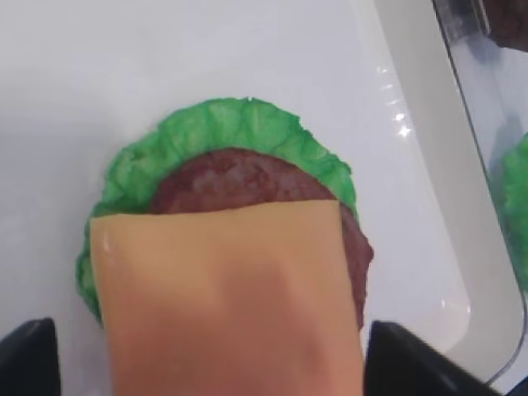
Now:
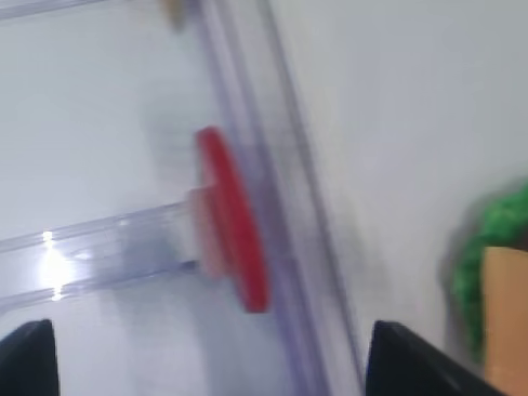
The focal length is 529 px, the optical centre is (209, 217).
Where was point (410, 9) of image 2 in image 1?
out of view
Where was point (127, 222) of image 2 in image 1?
out of view
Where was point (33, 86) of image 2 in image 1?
out of view
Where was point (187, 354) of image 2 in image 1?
out of view
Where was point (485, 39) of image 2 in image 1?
out of view
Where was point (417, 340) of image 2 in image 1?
on the gripper
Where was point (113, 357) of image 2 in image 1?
out of view
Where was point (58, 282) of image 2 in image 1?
out of view
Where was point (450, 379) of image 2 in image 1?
on the gripper
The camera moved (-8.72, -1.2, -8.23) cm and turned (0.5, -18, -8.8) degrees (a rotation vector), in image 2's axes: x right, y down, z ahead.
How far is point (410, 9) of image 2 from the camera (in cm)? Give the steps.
Match in image 1: out of view, so can't triangulate
Depth by eye ≈ 28.2 cm
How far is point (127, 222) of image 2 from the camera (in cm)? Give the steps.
Match in image 1: out of view, so can't triangulate
Depth by eye ≈ 26.6 cm
